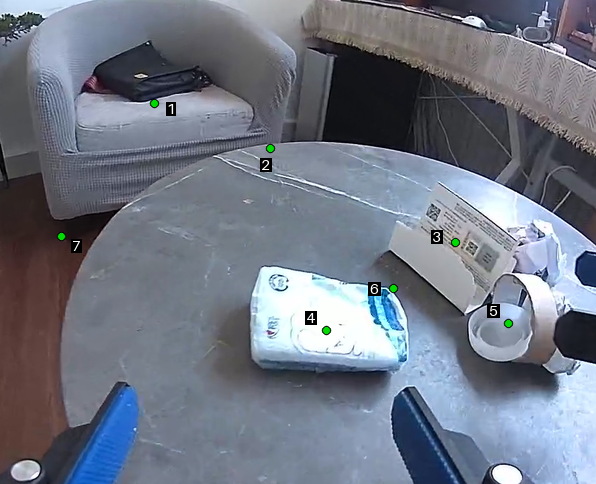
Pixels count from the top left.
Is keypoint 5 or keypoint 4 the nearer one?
keypoint 4
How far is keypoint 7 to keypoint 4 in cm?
114.7
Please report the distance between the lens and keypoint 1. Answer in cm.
102.4
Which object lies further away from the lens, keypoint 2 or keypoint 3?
keypoint 2
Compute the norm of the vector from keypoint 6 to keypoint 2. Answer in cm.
22.4
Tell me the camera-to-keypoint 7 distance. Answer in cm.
107.5
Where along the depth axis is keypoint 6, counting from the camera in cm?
24.9
